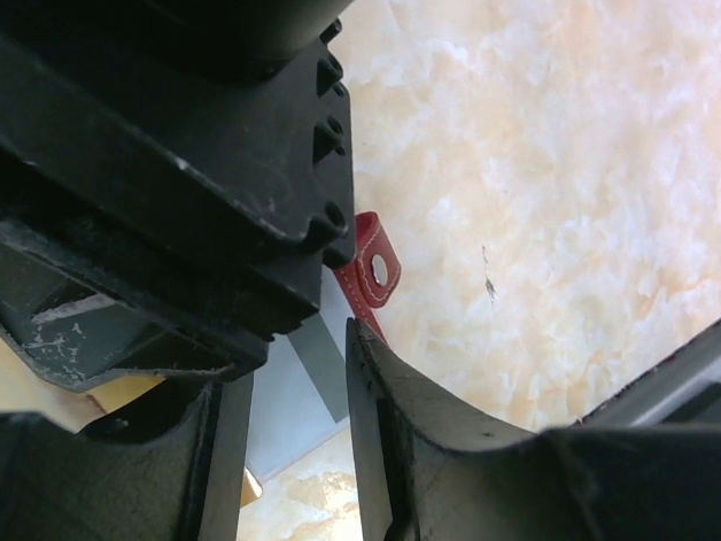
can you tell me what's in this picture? a black gripper reaches over a mottled cream and tan surface, with a flat pale grey piece with a darker stripe, a red stitched tab with a round metal fitting, a bit of something yellow, and a dark grey object at the right edge.
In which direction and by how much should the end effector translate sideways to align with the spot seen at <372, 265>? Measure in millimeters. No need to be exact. 23 right
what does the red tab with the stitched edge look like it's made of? leather, or something like it
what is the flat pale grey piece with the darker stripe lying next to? a red stitched strip
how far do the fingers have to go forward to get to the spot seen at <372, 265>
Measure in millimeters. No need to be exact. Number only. 18
